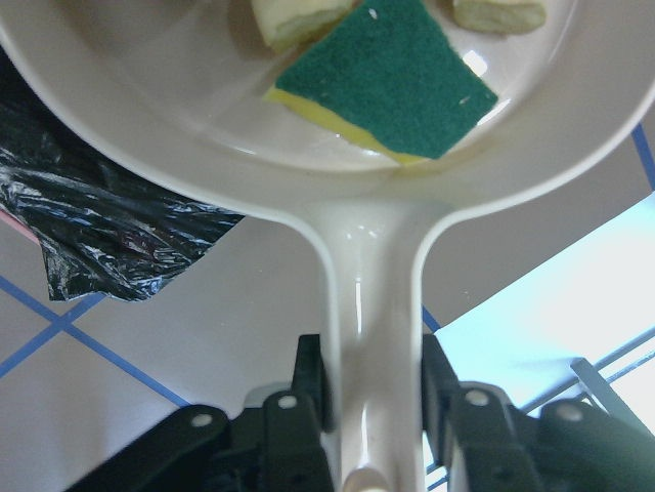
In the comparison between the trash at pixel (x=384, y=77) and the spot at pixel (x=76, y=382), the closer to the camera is the trash at pixel (x=384, y=77).
